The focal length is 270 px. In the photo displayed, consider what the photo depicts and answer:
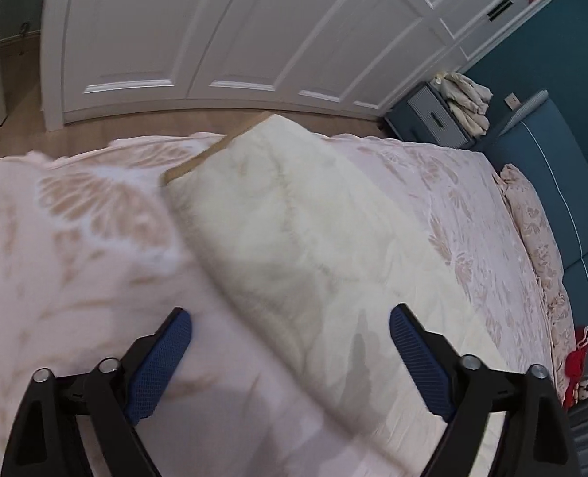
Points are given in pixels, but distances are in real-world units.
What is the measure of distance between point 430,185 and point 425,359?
1.118ft

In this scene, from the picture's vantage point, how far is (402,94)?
139.2 cm

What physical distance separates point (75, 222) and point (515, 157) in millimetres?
1753

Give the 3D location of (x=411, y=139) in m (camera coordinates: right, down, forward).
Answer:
(0.719, -0.602, 1.477)

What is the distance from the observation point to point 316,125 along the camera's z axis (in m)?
1.17

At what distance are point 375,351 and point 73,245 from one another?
0.561ft

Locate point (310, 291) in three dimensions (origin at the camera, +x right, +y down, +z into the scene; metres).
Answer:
(0.009, 0.027, 0.140)

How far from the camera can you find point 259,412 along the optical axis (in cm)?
11.3

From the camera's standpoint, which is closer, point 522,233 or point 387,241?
point 387,241

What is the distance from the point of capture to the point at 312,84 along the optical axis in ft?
3.27

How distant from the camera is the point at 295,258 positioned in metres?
0.14

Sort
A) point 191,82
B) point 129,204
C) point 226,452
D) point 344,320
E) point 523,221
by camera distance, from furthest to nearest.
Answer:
point 523,221 → point 191,82 → point 344,320 → point 129,204 → point 226,452

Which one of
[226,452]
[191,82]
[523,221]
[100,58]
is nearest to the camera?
[226,452]

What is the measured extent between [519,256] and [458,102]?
98.5cm

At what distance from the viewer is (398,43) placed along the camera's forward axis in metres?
0.91

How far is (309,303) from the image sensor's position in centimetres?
13.8

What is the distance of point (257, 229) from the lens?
0.14 m

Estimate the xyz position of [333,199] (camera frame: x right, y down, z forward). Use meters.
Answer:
(0.025, -0.024, 0.169)

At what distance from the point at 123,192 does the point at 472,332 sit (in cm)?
32.8

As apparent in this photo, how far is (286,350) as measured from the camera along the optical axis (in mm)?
129

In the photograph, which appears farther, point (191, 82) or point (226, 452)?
point (191, 82)

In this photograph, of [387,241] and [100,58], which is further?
[100,58]

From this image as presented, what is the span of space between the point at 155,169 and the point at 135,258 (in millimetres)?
55
